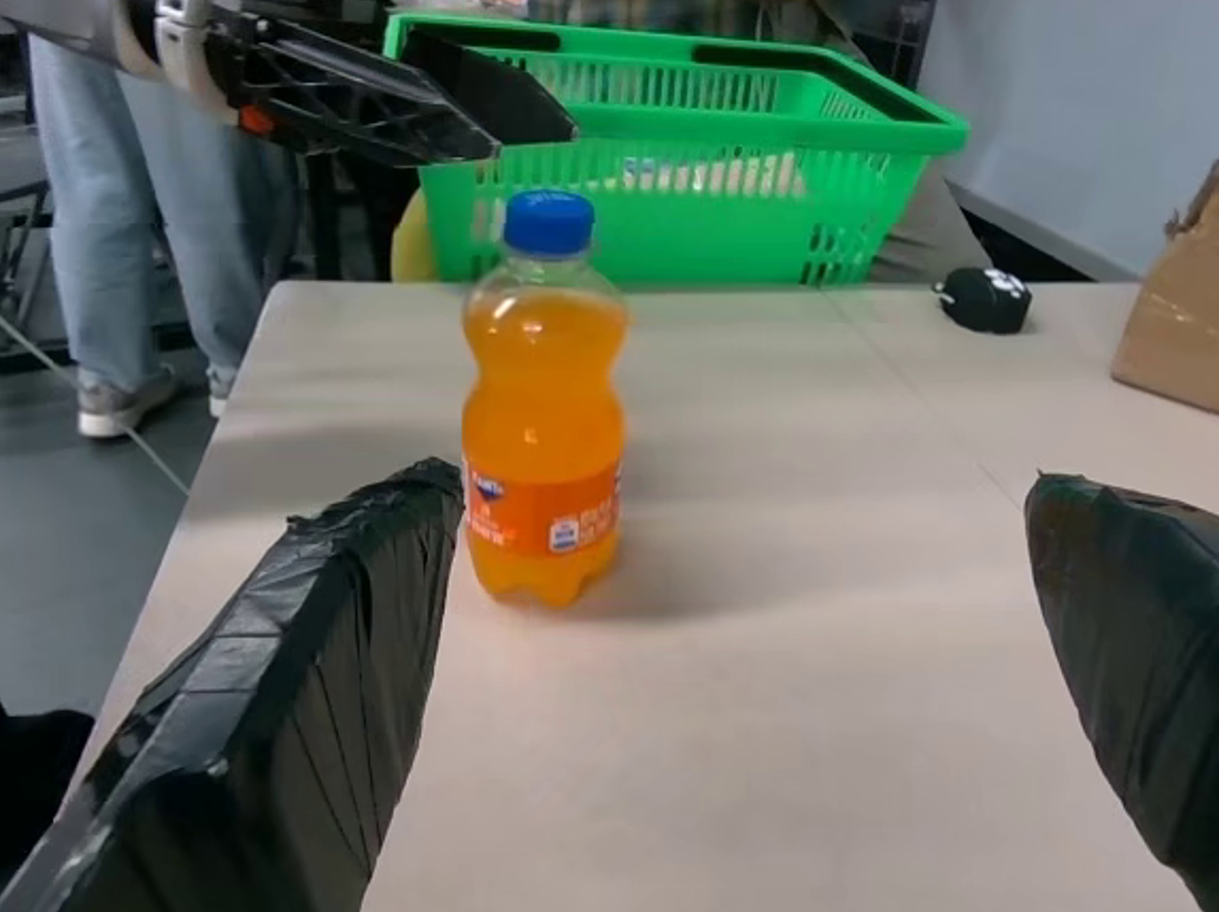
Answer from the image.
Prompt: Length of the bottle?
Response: 15.3 centimetres.

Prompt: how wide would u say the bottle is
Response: 5.4 centimetres.

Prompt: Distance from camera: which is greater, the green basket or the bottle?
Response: The green basket.

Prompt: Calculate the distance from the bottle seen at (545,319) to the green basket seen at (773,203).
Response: 36.5 centimetres.

